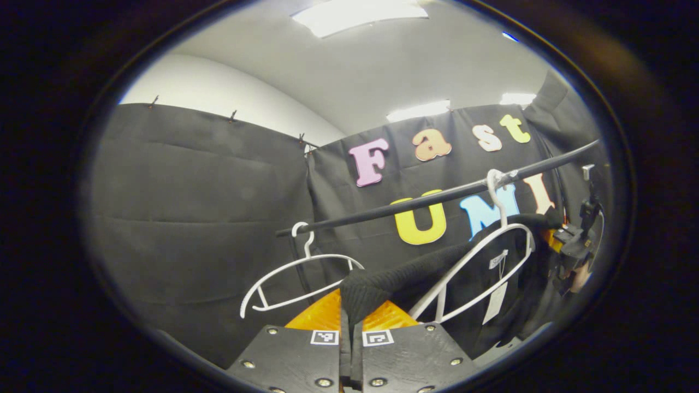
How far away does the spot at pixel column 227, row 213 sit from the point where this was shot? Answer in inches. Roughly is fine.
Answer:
29 in, roughly.
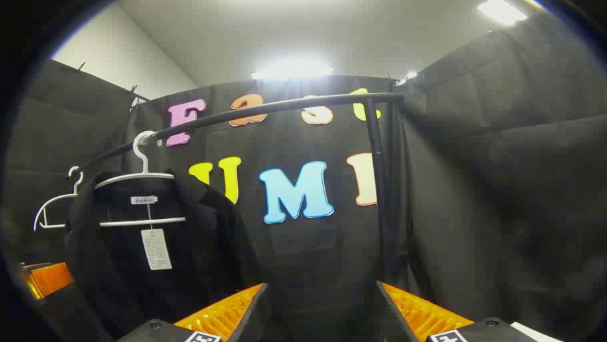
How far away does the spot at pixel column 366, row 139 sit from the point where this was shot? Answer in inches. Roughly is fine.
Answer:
45 in, roughly.
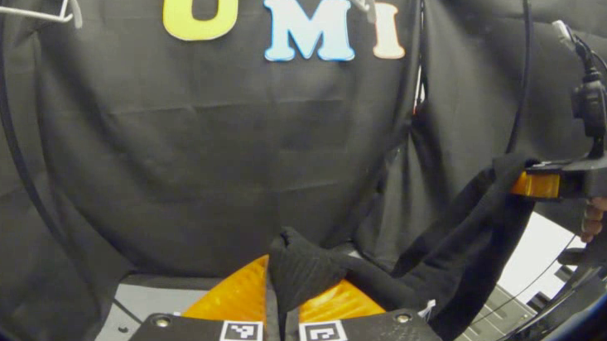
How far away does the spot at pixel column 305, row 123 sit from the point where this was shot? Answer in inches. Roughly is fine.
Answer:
30 in, roughly.
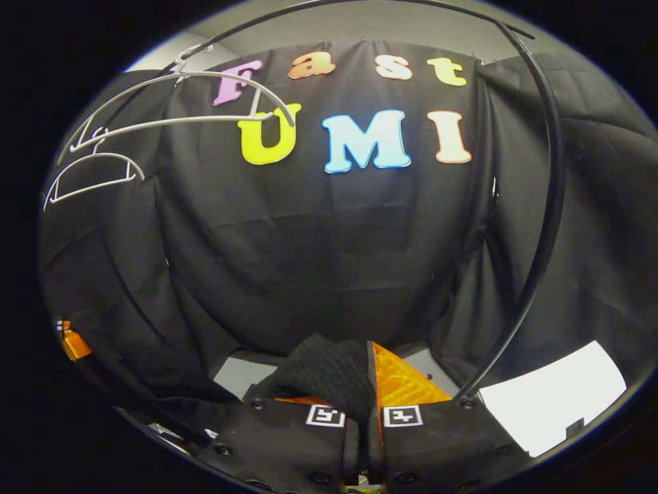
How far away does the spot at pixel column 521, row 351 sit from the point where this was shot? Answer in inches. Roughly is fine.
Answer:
21 in, roughly.
